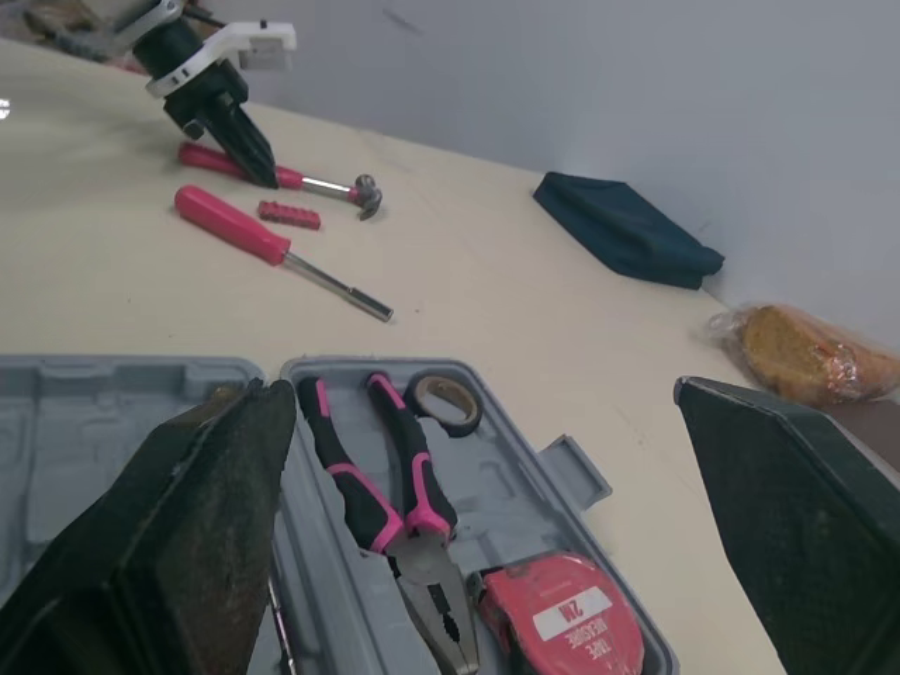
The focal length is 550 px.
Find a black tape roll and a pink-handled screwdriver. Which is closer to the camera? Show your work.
Black tape roll: pixel (445, 386), depth ≈ 32.2 cm
Pink-handled screwdriver: pixel (198, 207), depth ≈ 37.7 cm
Depths: 32.2 < 37.7
Answer: black tape roll
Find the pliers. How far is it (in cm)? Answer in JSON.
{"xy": [414, 537], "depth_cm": 22.7}
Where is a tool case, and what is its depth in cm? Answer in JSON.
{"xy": [76, 414], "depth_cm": 21.9}
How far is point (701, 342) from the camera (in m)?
0.597
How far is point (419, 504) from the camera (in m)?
0.236
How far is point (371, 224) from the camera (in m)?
0.503
